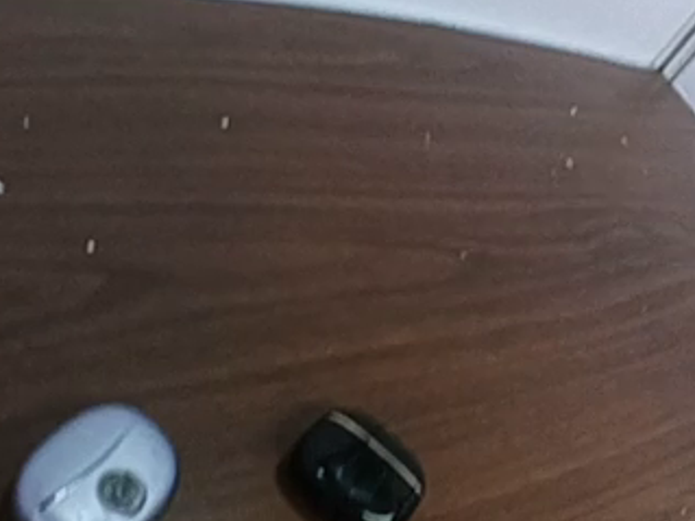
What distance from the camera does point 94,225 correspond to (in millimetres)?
321

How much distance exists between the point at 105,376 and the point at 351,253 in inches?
5.93

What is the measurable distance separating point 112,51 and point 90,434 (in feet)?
0.834

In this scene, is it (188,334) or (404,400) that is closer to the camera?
(188,334)

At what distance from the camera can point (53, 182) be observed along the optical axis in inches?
12.87

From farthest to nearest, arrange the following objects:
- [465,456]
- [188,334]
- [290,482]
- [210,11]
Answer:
[210,11] → [465,456] → [188,334] → [290,482]

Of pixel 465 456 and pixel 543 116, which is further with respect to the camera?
pixel 543 116

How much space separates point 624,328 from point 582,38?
1.406ft

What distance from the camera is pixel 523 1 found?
0.664m

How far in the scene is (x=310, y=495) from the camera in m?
0.272

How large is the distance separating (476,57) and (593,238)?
0.630 ft

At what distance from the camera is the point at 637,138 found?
2.111 ft

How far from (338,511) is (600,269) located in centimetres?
28.5

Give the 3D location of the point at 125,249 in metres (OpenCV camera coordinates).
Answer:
(-0.100, -0.006, 0.321)

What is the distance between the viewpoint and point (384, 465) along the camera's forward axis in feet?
0.915

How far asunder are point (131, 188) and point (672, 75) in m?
0.745

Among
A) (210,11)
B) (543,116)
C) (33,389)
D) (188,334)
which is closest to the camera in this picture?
(33,389)

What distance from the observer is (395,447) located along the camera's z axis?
28.7cm

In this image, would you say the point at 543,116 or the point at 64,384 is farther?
the point at 543,116

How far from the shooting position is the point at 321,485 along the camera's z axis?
0.270 m

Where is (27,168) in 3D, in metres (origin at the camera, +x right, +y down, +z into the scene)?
(-0.152, -0.045, 0.325)

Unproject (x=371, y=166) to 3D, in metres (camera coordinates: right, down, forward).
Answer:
(0.014, -0.056, 0.434)

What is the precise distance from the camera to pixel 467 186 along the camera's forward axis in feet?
1.526
